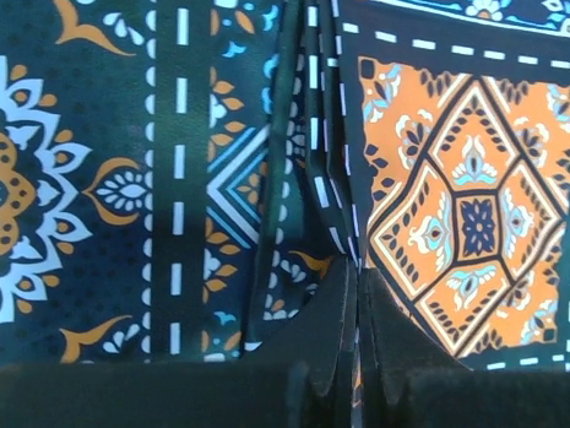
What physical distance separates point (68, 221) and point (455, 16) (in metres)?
0.123

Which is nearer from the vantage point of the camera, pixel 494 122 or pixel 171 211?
pixel 171 211

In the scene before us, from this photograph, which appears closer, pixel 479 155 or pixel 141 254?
pixel 141 254

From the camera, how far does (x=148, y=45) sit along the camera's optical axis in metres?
0.126

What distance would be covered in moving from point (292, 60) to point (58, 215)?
0.068 metres

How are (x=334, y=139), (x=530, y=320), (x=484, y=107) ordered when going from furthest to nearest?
(x=530, y=320), (x=484, y=107), (x=334, y=139)

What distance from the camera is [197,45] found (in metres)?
0.130

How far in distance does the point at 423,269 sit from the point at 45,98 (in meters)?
0.115

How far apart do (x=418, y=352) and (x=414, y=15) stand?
0.109 metres

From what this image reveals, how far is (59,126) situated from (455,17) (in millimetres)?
116

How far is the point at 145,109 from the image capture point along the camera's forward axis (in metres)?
0.128

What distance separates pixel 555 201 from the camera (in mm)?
189

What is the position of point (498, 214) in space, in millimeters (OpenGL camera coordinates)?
(75, 0, -178)

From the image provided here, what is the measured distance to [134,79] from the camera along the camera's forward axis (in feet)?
0.412

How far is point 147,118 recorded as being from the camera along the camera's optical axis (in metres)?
0.128

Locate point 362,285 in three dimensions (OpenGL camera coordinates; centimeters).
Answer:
(1.9, -1.8, -13.1)

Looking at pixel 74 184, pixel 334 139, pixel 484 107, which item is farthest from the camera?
pixel 484 107

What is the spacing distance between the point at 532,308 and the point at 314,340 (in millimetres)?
139

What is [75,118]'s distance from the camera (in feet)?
0.400

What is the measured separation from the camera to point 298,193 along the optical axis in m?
0.146

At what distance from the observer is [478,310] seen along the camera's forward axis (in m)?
0.181

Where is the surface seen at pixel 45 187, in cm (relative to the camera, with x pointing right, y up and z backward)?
(-5.1, 0.6, -12.2)

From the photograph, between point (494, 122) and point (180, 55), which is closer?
point (180, 55)
